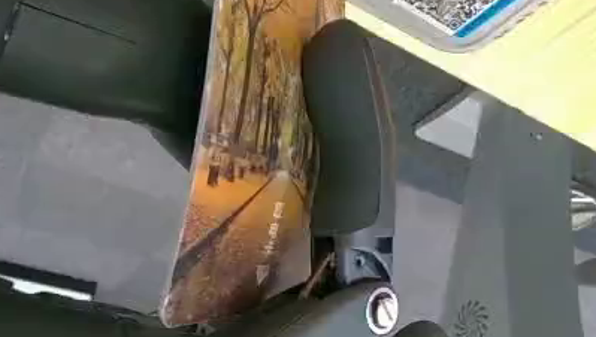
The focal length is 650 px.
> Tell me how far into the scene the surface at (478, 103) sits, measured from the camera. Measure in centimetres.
142.5cm
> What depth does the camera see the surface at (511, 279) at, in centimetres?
118.4cm
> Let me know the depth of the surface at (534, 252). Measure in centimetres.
124.5cm
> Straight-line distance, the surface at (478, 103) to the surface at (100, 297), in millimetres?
1982mm
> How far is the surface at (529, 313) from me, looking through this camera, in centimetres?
117.1cm
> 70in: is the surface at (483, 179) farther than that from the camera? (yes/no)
no
